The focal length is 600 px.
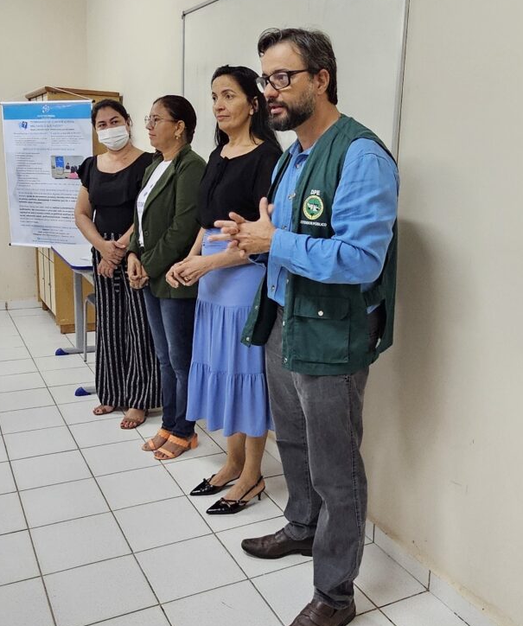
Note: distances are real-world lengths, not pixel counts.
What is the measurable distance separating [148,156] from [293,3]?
93cm

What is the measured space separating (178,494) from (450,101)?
1.76 meters

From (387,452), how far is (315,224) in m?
0.98

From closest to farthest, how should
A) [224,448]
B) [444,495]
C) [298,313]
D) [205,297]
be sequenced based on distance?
1. [298,313]
2. [444,495]
3. [205,297]
4. [224,448]

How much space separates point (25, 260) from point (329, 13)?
154 inches

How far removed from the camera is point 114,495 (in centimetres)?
241

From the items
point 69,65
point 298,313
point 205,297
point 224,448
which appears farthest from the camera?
point 69,65

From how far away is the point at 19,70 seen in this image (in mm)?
4897

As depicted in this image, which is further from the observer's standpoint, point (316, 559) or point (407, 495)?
point (407, 495)

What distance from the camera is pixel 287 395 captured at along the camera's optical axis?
6.25 feet

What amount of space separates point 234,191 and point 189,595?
1.32 meters

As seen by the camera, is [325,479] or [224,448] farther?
[224,448]

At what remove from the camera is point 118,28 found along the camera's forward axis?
431 cm

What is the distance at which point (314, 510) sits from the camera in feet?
6.77

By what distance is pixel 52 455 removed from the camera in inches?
107

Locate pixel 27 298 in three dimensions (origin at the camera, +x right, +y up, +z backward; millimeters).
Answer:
(-2134, 130, -5331)

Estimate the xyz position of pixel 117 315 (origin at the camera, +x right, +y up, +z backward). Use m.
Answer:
(-0.75, -0.01, -3.10)

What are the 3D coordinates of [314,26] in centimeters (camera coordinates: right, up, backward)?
(20, 110, -230)

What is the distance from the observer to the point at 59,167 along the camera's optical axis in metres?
3.82

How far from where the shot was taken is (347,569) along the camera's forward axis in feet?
5.60

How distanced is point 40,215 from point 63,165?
39 centimetres

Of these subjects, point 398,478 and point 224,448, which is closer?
point 398,478

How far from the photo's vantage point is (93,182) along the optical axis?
293 centimetres
